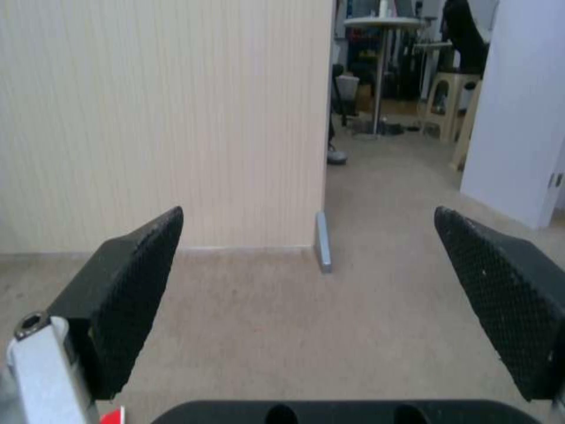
<question>please estimate depth for pixel 376,315</question>
<answer>76 centimetres</answer>
<question>what is distance between pixel 376,315 and pixel 371,148</question>
<answer>157 centimetres</answer>
<question>How far into the scene is pixel 17,197, counting from the camera?</question>
<answer>89 centimetres</answer>
<question>Estimate the real-world distance between pixel 338,103 and pixel 288,243.</question>
<answer>216 centimetres</answer>
<question>Give me the range from the camera to pixel 288,243.</question>
<answer>103 centimetres</answer>
<question>Where along the depth axis is pixel 371,148, counting from the camera?</question>
<answer>217 centimetres</answer>
<question>Quick one: depth of pixel 148,69?</question>
<answer>80 centimetres</answer>
<question>Please verify whether the lens is less than 100 centimetres from pixel 338,103. Return a boolean.</question>
<answer>False</answer>
